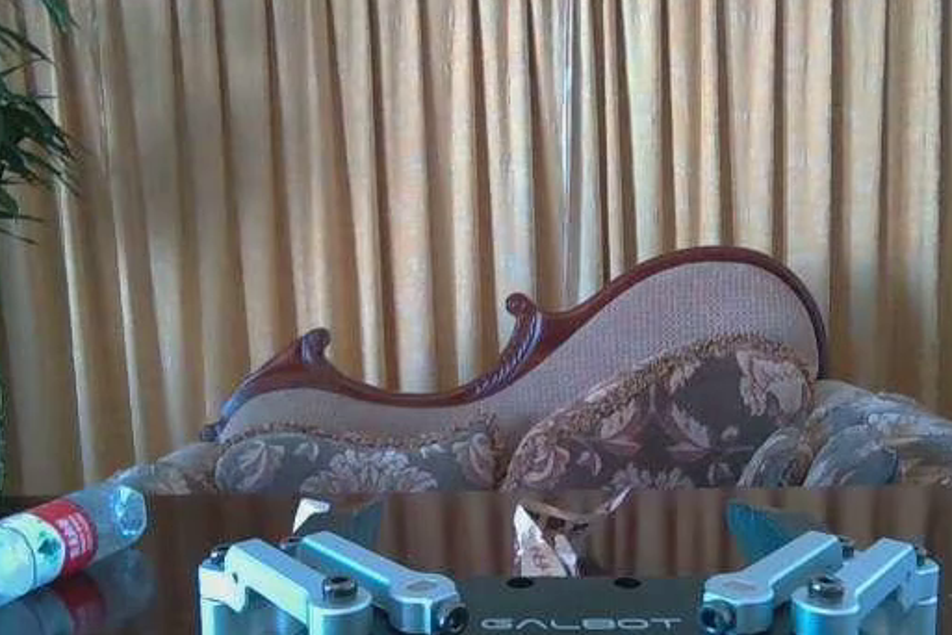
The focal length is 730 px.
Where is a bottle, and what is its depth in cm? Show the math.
Pixel: (12, 556)
Edge pixels: (23, 513), (49, 582)
Span in the image = sqrt((49 - 23)**2 + (582 - 513)**2) = 74 px
Real span ~ 5.9 cm
Distance = focal length * real span / span in the image = 730 * 5.9 / 74 = 58.2 cm
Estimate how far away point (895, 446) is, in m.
1.279
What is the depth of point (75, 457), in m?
2.610
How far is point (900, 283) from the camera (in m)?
2.445
